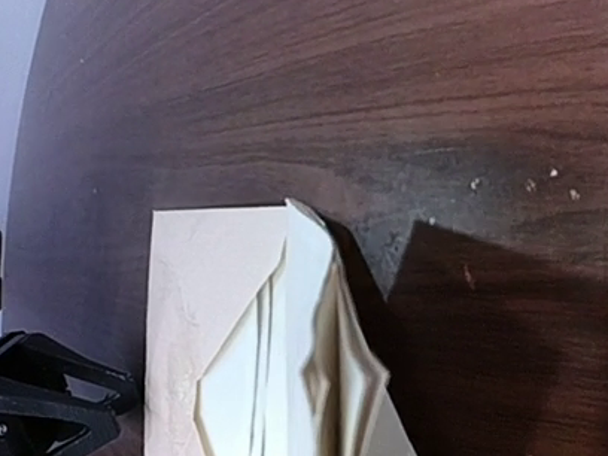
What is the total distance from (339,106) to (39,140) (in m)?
0.44

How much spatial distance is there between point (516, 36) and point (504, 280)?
0.07m

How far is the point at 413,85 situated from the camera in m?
0.15

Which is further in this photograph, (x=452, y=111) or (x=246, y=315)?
(x=246, y=315)

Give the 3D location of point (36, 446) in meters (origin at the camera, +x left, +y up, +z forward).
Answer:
(0.142, -0.114, 0.224)

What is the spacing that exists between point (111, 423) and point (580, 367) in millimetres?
206

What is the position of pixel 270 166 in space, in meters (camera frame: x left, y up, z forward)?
(0.013, 0.023, 0.191)

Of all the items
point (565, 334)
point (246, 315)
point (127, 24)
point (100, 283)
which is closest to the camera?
point (565, 334)

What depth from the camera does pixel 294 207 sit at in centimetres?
17.3

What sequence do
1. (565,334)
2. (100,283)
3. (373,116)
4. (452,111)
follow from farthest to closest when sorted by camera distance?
(100,283), (373,116), (452,111), (565,334)

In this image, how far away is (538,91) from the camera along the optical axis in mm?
116

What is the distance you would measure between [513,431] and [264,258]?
10.6cm

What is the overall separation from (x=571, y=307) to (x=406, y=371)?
51mm

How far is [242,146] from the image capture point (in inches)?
8.12

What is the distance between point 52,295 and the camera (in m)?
0.39

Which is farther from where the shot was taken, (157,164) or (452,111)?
(157,164)

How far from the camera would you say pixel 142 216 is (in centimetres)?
26.9

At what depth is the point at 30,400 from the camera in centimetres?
20.9

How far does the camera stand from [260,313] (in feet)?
0.60

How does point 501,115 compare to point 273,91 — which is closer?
point 501,115

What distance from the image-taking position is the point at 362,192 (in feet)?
0.51

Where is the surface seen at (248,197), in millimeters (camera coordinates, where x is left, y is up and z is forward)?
(22, 12, 199)

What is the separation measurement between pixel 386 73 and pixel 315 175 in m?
0.04
